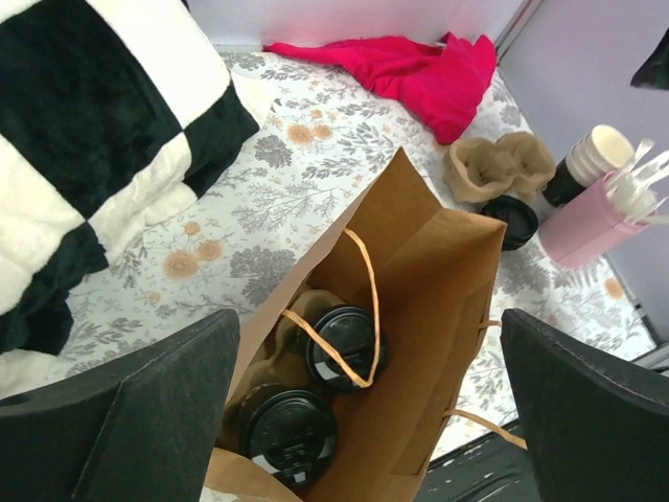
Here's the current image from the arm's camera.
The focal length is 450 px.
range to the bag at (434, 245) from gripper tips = 25.4 centimeters.
